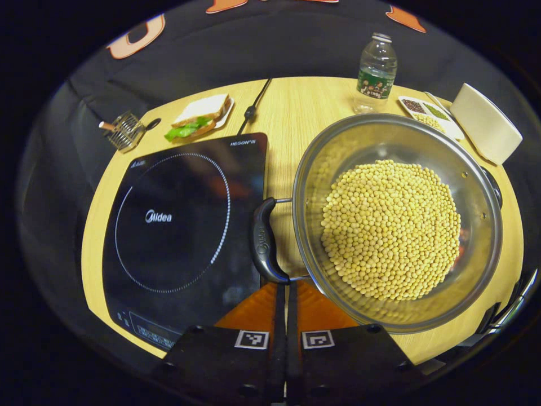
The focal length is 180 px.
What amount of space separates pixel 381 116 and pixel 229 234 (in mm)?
237

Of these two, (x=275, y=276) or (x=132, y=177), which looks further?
(x=132, y=177)

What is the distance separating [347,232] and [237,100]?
0.402 meters

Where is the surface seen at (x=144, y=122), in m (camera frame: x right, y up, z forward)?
(-0.427, 0.303, 0.425)

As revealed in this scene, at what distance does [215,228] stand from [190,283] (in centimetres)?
7.2

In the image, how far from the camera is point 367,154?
19.7 cm

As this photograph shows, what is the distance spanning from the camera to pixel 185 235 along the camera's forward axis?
17.6cm

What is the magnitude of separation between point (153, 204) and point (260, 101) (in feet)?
1.038

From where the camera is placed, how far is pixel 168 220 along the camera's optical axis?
18.8 cm

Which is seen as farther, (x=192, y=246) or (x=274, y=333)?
(x=192, y=246)

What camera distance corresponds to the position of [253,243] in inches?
5.39

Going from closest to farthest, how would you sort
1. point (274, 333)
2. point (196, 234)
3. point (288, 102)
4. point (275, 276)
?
point (274, 333) → point (275, 276) → point (196, 234) → point (288, 102)

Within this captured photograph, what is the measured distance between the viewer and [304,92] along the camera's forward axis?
334mm

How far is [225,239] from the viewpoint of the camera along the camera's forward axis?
168mm

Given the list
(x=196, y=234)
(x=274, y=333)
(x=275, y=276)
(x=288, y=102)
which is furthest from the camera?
(x=288, y=102)

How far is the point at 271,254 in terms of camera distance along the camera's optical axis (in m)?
0.133

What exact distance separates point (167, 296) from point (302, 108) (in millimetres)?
403

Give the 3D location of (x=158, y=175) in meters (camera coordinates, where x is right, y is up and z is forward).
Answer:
(-0.165, 0.045, 0.222)

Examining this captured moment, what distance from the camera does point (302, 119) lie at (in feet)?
0.938

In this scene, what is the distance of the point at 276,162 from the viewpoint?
0.252 meters

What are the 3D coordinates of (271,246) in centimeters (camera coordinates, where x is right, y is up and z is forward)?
(0.1, -3.8, 13.6)

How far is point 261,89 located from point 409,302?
537 mm

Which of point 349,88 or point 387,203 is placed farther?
point 349,88
